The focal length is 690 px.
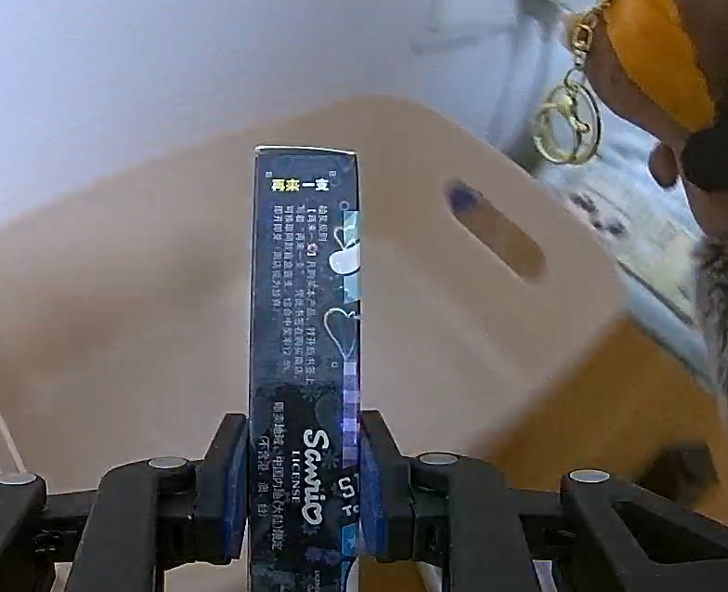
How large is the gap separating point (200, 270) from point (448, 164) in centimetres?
16.9

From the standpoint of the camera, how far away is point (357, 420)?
0.13 m

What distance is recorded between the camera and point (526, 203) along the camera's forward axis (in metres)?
0.42

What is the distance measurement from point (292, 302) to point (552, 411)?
30.8 centimetres

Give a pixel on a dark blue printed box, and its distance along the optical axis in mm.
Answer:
(305, 325), 131 mm

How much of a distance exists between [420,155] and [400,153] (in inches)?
0.50

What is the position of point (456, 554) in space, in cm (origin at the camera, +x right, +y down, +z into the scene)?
(1.1, 3.1, 7.8)

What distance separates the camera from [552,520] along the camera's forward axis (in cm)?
9.2

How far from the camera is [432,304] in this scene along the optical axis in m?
0.45

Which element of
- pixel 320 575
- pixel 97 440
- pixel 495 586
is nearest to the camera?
pixel 495 586

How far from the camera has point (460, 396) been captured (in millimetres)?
408

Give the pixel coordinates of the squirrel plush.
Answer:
(705, 74)

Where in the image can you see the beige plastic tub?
(445, 307)

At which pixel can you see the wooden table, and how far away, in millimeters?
[658, 400], 421 millimeters

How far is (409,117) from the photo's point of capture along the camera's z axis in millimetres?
417

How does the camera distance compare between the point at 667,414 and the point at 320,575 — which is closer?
the point at 320,575

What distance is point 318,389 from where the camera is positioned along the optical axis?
129 mm

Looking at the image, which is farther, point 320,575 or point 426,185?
point 426,185

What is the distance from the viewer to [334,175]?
0.14 meters

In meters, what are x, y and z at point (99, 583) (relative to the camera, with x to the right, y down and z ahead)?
(-0.029, 0.032, 0.068)
